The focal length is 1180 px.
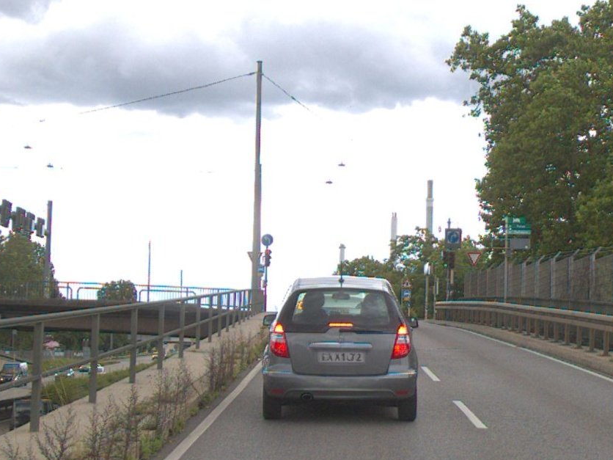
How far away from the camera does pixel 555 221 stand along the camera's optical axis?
43461 millimetres

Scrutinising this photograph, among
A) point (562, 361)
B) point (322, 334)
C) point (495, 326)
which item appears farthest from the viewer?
point (495, 326)

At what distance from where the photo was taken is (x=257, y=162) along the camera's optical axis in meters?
58.7

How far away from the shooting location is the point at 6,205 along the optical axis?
72.0 m

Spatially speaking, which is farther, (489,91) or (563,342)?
(489,91)

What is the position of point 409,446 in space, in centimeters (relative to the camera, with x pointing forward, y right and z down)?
(1140, 100, 201)

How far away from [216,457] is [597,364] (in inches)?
516

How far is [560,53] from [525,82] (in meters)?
2.55

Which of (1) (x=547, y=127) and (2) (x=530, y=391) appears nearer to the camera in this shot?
(2) (x=530, y=391)

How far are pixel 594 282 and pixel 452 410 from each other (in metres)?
15.5

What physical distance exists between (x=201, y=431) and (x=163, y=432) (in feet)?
4.44

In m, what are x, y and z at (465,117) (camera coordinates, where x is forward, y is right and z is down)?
(51.30, 6.94, -4.64)

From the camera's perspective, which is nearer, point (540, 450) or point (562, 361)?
point (540, 450)

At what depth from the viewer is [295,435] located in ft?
39.7

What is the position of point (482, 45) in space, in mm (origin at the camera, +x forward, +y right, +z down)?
(51510, 7680, -7667)

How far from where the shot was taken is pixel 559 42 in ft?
152

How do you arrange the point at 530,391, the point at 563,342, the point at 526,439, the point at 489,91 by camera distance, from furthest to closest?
the point at 489,91, the point at 563,342, the point at 530,391, the point at 526,439

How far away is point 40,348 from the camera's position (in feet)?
35.4

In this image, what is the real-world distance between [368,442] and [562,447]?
1922mm

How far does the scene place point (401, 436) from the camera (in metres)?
12.3

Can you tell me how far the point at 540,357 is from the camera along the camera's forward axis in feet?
84.2

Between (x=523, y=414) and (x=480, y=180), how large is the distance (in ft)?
121

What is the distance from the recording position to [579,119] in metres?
41.7
